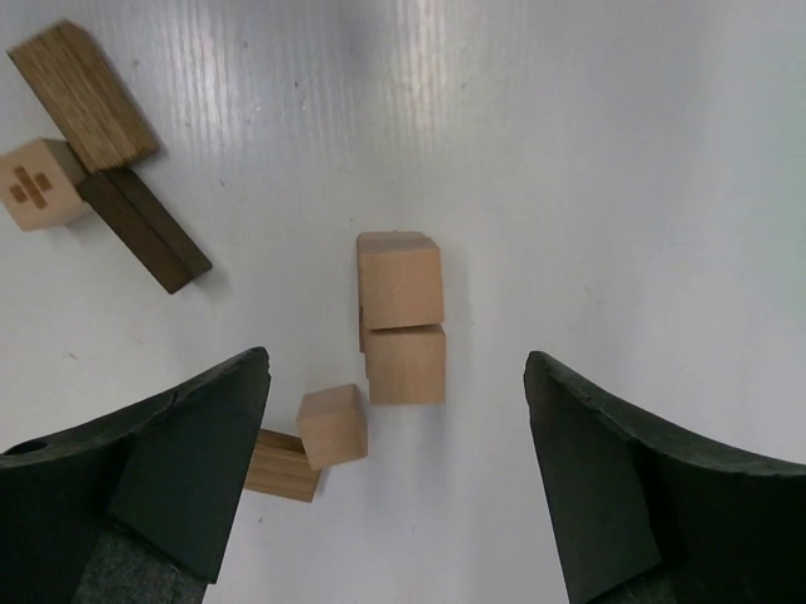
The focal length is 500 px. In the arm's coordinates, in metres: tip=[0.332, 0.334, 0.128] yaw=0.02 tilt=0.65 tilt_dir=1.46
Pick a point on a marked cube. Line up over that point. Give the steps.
Marked cube: at (38, 183)
Spot straight below the gripper: (389, 324)
Gap right in the image ≈ -0.146 m
Gap up in the image ≈ 0.053 m
Image right, in the arm's axes = (cos(yaw), sin(yaw)) = (cos(0.02), sin(0.02)) = (1.000, 0.020)
Image up, in the arm's axes = (-sin(yaw), cos(yaw)) = (-0.020, 1.000)
Move = gap right × image right + gap up × image up = -0.146 × (1.000, 0.020) + 0.053 × (-0.020, 1.000) = (-0.147, 0.050) m
New position = tip + move = (0.332, 0.334) + (-0.147, 0.050) = (0.185, 0.384) m
Length of the move = √((-0.147)² + 0.050²) = 0.155 m
Lined up before moving (within 0.02 m)? 0.155 ≥ 0.02, so no
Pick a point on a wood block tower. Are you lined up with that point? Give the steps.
Wood block tower: at (403, 290)
Spot straight below the gripper: (389, 324)
Gap right in the image ≈ 0.005 m
Gap up in the image ≈ 0.013 m
Image right, in the arm's axes = (cos(yaw), sin(yaw)) = (cos(0.02), sin(0.02)) = (1.000, 0.020)
Image up, in the arm's axes = (-sin(yaw), cos(yaw)) = (-0.020, 1.000)
Move = gap right × image right + gap up × image up = 0.005 × (1.000, 0.020) + 0.013 × (-0.020, 1.000) = (0.005, 0.013) m
New position = tip + move = (0.332, 0.334) + (0.005, 0.013) = (0.337, 0.347) m
Length of the move = √(0.005² + 0.013²) = 0.014 m
Lined up (within 0.02 m)? 0.014 < 0.02, so yes
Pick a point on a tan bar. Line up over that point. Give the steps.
Tan bar: at (280, 467)
Spot straight below the gripper: (389, 324)
Gap right in the image ≈ -0.057 m
Gap up in the image ≈ -0.096 m
Image right, in the arm's axes = (cos(yaw), sin(yaw)) = (cos(0.02), sin(0.02)) = (1.000, 0.020)
Image up, in the arm's axes = (-sin(yaw), cos(yaw)) = (-0.020, 1.000)
Move = gap right × image right + gap up × image up = -0.057 × (1.000, 0.020) + (-0.096) × (-0.020, 1.000) = (-0.055, -0.097) m
New position = tip + move = (0.332, 0.334) + (-0.055, -0.097) = (0.277, 0.237) m
Length of the move = √((-0.055)² + (-0.097)²) = 0.112 m
Lined up before moving (within 0.02 m)? 0.112 ≥ 0.02, so no
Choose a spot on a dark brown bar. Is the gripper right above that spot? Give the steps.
Dark brown bar: at (142, 229)
Spot straight below the gripper: (389, 324)
Gap right in the image ≈ -0.105 m
Gap up in the image ≈ 0.032 m
Image right, in the arm's axes = (cos(yaw), sin(yaw)) = (cos(0.02), sin(0.02)) = (1.000, 0.020)
Image up, in the arm's axes = (-sin(yaw), cos(yaw)) = (-0.020, 1.000)
Move = gap right × image right + gap up × image up = -0.105 × (1.000, 0.020) + 0.032 × (-0.020, 1.000) = (-0.106, 0.030) m
New position = tip + move = (0.332, 0.334) + (-0.106, 0.030) = (0.226, 0.364) m
Length of the move = √((-0.106)² + 0.030²) = 0.110 m
Lined up (within 0.02 m)? 0.110 ≥ 0.02, so no
